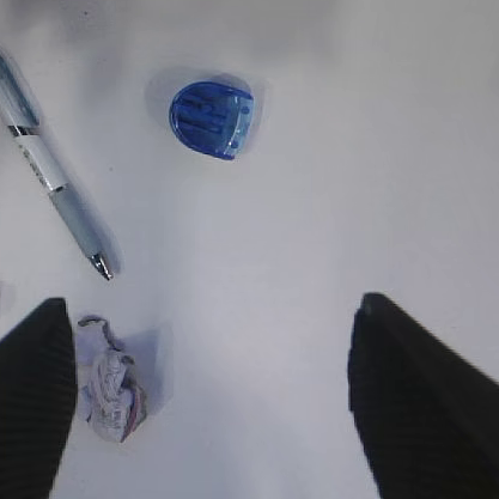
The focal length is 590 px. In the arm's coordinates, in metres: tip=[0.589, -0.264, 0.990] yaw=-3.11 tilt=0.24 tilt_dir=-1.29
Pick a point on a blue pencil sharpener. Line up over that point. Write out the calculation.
Blue pencil sharpener: pixel (213, 120)
Where the gripper would land: (223, 165)
Gap right in the image ≈ -0.004 m
Gap up in the image ≈ 0.025 m
Image right, in the arm's axes = (cos(yaw), sin(yaw)) = (cos(-3.11), sin(-3.11)) = (-1.000, -0.032)
Image up, in the arm's axes = (-sin(yaw), cos(yaw)) = (0.032, -1.000)
Move = gap right · image right + gap up · image up = -0.004 · (-1.000, -0.032) + 0.025 · (0.032, -1.000) = (0.005, -0.025) m
Target = tip + move = (0.589, -0.264) + (0.005, -0.025) = (0.594, -0.289) m
Distance to move = √(0.005² + (-0.025)²) = 0.025 m
Lined up before the move (within 0.02 m)? 0.025 ≥ 0.02, so no
